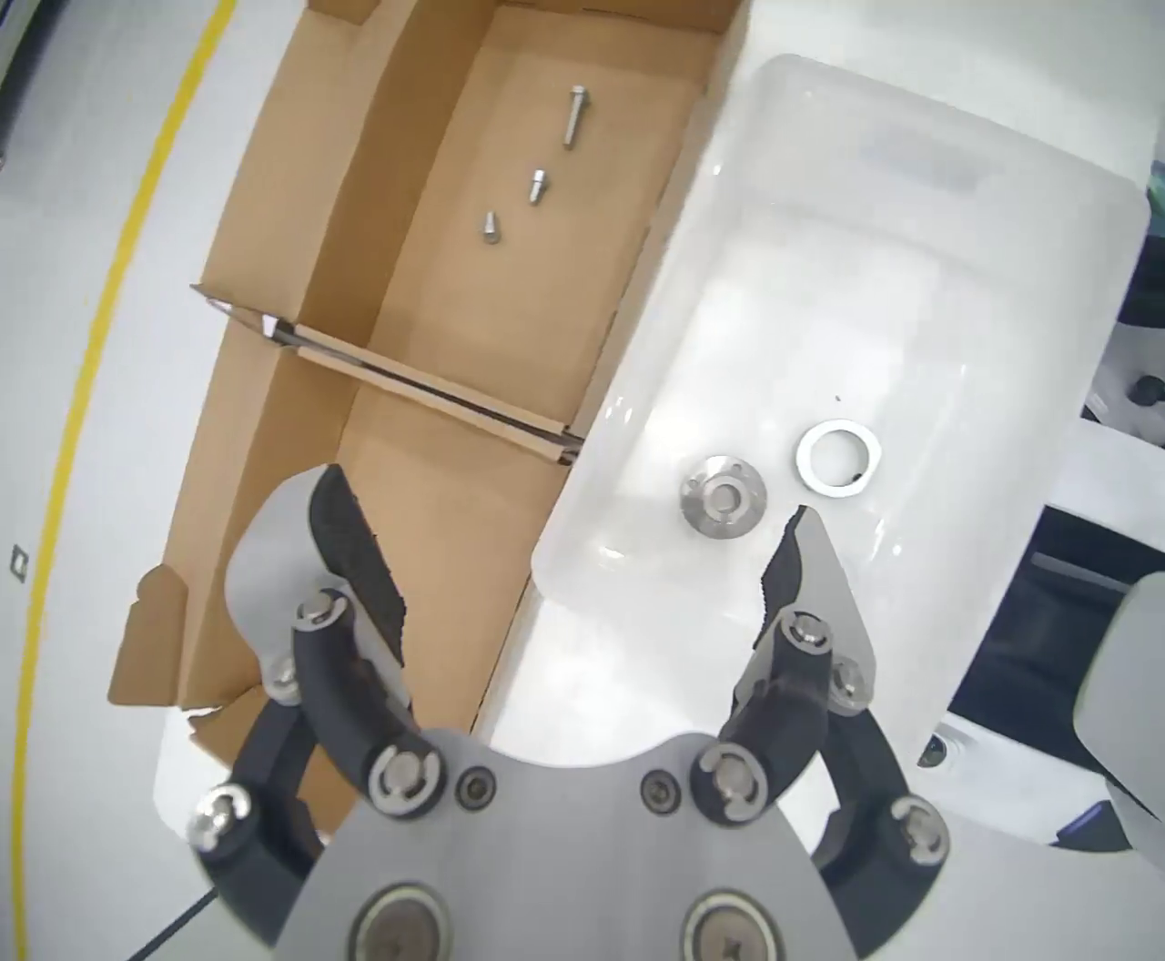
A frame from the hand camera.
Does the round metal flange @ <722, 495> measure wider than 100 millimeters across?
Nope
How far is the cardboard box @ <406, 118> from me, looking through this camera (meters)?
0.307 meters
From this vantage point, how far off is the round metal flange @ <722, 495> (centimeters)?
28.2 centimeters
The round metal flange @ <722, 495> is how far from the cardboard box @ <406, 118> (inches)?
14.0 inches
